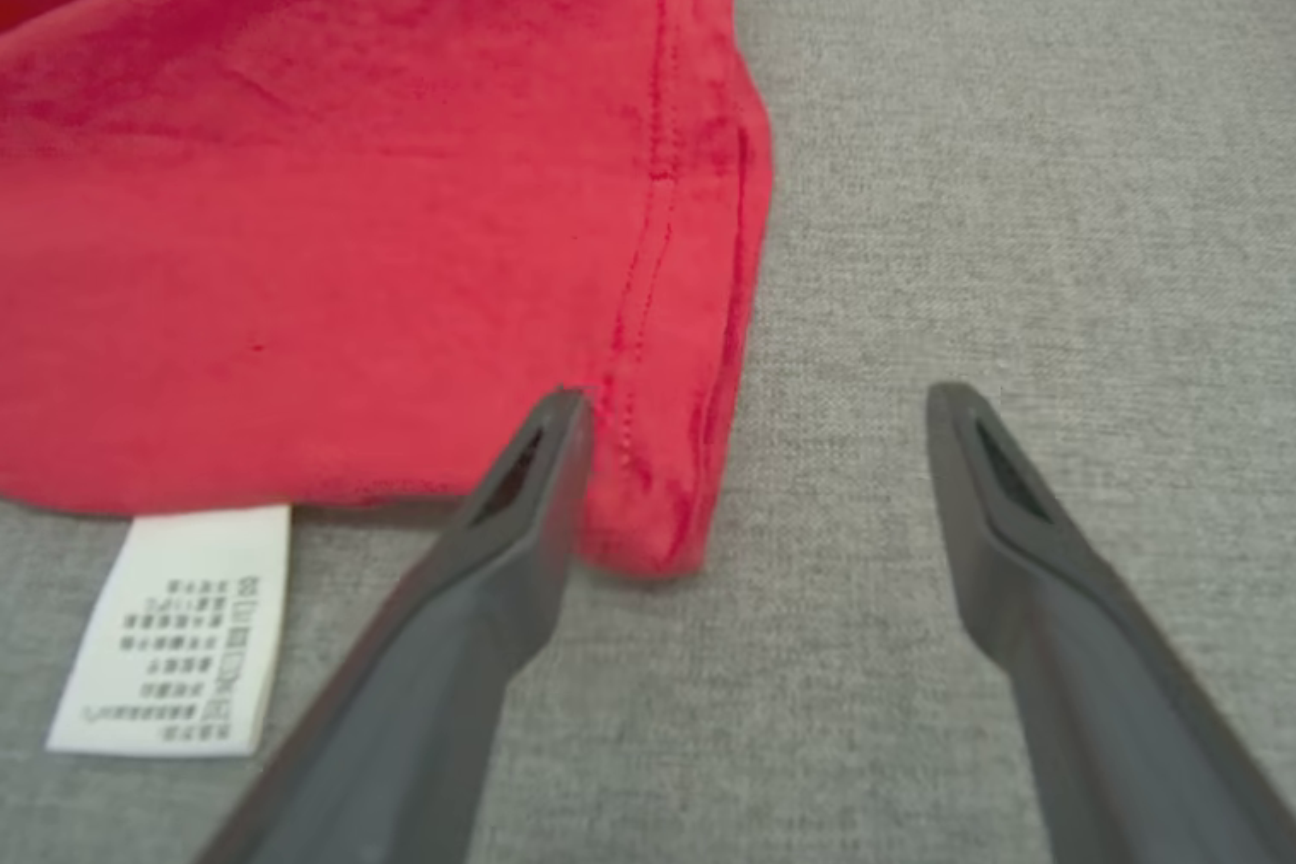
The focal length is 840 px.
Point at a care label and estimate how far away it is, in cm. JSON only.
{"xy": [169, 683], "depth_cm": 10.8}
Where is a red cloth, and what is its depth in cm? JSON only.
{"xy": [192, 163], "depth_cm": 16.0}
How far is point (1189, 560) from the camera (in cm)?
11.8
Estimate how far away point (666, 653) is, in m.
0.111
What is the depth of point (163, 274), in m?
0.144
